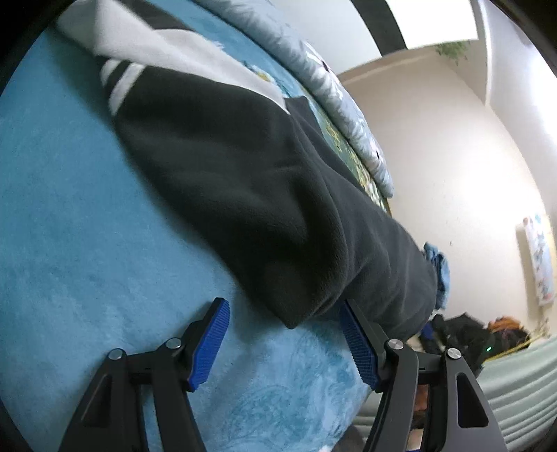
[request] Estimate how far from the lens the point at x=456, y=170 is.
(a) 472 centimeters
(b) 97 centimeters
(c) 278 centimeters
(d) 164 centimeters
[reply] (d) 164 centimeters
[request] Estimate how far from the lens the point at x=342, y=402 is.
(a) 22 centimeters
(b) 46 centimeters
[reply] (a) 22 centimeters
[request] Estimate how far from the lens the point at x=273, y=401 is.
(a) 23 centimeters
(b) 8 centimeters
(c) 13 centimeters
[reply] (c) 13 centimeters
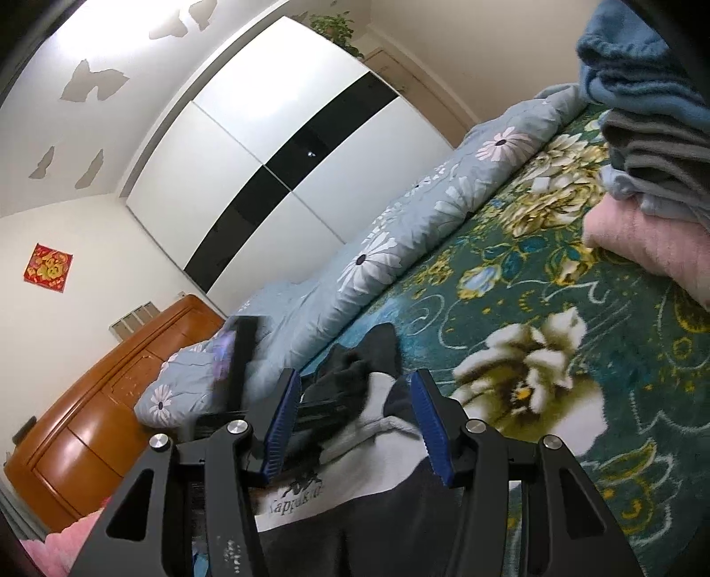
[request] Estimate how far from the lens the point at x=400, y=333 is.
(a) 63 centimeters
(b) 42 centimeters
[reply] (b) 42 centimeters
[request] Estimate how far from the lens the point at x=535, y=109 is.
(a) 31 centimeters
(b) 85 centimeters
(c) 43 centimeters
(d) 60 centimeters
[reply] (c) 43 centimeters
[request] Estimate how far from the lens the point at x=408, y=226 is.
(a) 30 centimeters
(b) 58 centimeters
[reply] (b) 58 centimeters
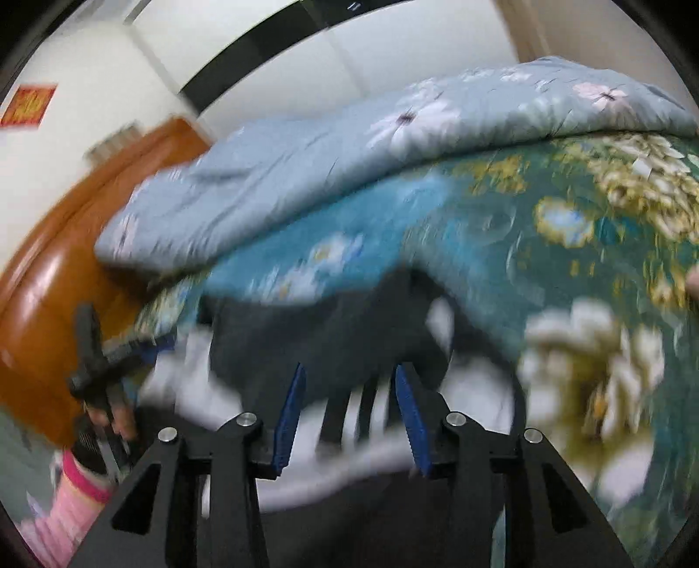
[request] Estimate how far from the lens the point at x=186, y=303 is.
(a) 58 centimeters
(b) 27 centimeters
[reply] (a) 58 centimeters
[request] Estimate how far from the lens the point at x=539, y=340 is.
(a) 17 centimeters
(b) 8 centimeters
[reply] (a) 17 centimeters
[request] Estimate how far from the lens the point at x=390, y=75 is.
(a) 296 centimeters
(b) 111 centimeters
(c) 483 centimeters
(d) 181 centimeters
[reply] (b) 111 centimeters
